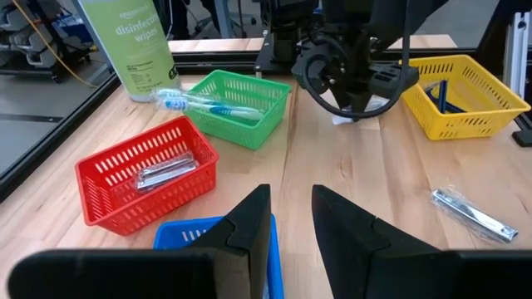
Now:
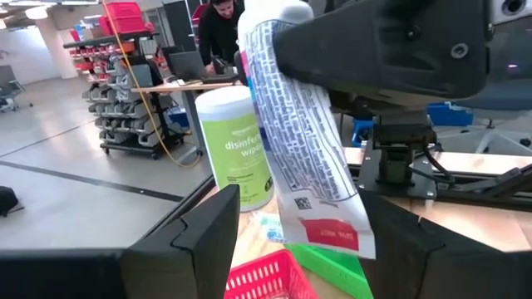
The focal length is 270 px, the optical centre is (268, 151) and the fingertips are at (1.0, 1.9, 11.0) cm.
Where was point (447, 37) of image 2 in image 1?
out of view
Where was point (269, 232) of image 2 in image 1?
[167, 101]
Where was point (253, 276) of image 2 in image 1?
[158, 141]
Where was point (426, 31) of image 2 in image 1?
out of view
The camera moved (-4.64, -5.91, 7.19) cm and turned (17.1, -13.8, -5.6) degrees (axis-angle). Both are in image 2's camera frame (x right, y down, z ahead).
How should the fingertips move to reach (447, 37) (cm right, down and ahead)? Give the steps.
In image 1: out of view, so can't triangulate
Depth ≈ 9.8 cm
Right of the camera = (x - centre x) × depth / focal length = (447 - 268) × 9.8 / 270 = 6.5 cm
Down from the camera = (y - centre y) × depth / focal length = (37 - 151) × 9.8 / 270 = -4.1 cm
Offset = (right, down, depth) - fingertips = (6.5, -4.1, 9.8) - (1.0, 1.9, 11.0) = (5.5, -6.0, -1.2) cm
Between the fingers? no
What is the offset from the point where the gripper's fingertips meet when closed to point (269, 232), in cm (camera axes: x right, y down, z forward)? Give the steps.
In image 1: (167, 101)
Lens distortion: small
With the camera's turn undone = (167, 101) rotated by (-17.1, 13.8, 5.6) degrees = (238, 177)
Parallax in y = 177 - 232 = -55 px
Pixels from centre = 177 - 151 = 26 px
Depth = (focal length × move down - pixels from centre × move ahead) / parallax = (270 × (-5.91) - 26 × 7.19) / (-55) = (-1595.7 - 186.94) / (-55) = -1782.64 / (-55) = 32.4 cm
Right of the camera = (x - centre x) × depth / focal length = (269 - 268) × 32.4 / 270 = 0.1 cm
Down from the camera = (y - centre y) × depth / focal length = (232 - 151) × 32.4 / 270 = 9.7 cm
Offset = (right, down, depth) - fingertips = (0.1, 9.7, 32.4) - (1.0, 1.9, 11.0) = (-0.9, 7.8, 21.4) cm
Between the fingers? no
